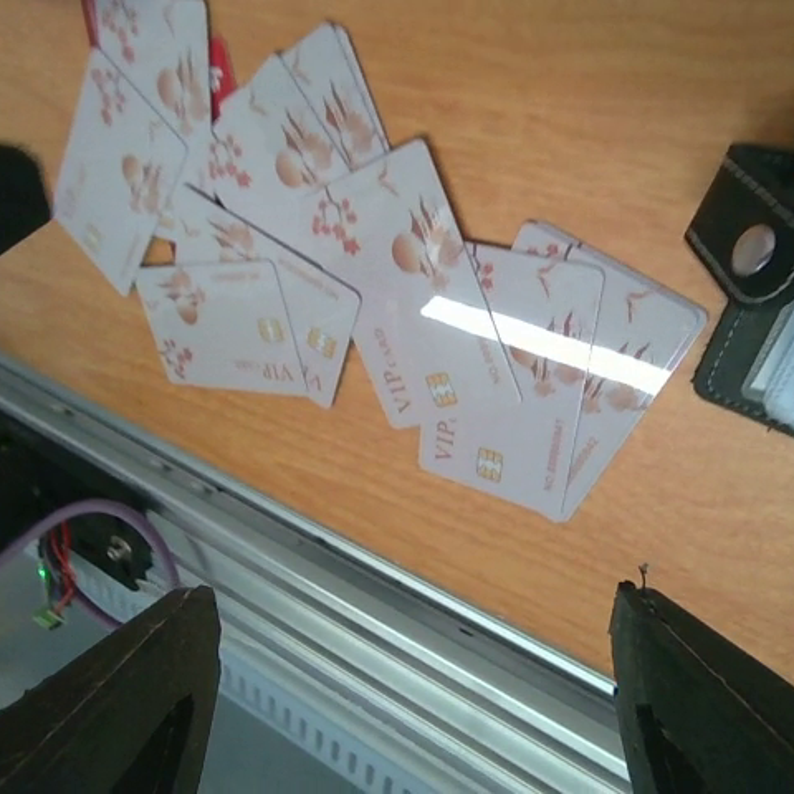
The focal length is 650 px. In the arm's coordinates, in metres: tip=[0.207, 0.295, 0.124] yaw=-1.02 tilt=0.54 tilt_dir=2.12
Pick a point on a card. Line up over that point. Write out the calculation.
Card: pixel (123, 161)
Going straight down, the gripper lands at: (625, 362)
Gap right in the image ~ -0.200 m
Gap up in the image ~ 0.044 m
Image right, in the arm's axes = (cos(yaw), sin(yaw)) = (cos(-1.02), sin(-1.02)) = (0.523, -0.852)
Image up, in the arm's axes = (-sin(yaw), cos(yaw)) = (0.852, 0.523)
Move = gap right * image right + gap up * image up = -0.200 * (0.523, -0.852) + 0.044 * (0.852, 0.523) = (-0.067, 0.193) m
Goal = tip + move = (0.207, 0.295) + (-0.067, 0.193) = (0.140, 0.488) m
Distance to move = sqrt((-0.067)**2 + 0.193**2) = 0.204 m
Lined up before the move (within 0.02 m)? 0.204 >= 0.02, so no
